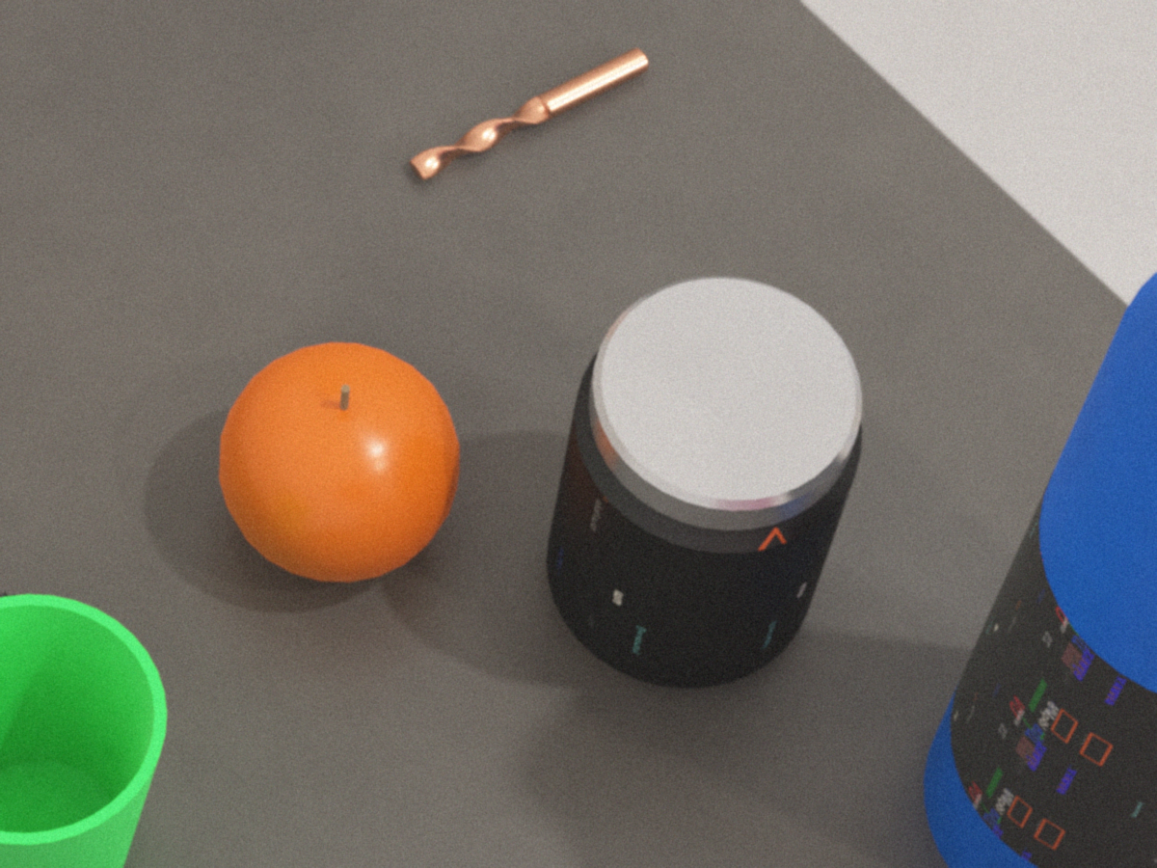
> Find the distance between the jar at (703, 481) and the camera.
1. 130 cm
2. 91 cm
2
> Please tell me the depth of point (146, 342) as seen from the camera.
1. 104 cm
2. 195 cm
1
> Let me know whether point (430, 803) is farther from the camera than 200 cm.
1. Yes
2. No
2
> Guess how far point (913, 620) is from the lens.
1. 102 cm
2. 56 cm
1
